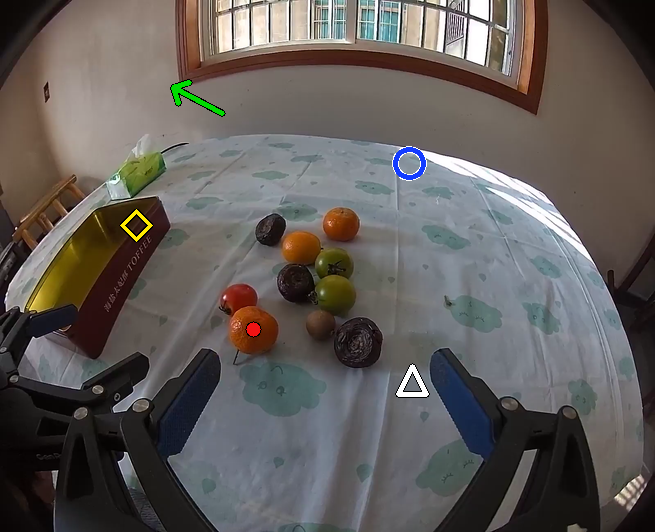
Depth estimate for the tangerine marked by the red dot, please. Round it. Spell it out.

seventeen centimetres

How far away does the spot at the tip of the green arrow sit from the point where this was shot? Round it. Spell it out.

seventy-seven centimetres

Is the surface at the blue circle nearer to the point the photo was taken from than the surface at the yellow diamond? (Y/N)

N

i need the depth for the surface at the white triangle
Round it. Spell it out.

eighteen centimetres

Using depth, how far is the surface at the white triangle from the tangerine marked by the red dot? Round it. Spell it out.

thirteen centimetres

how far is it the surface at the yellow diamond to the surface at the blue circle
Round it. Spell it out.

fifty-one centimetres

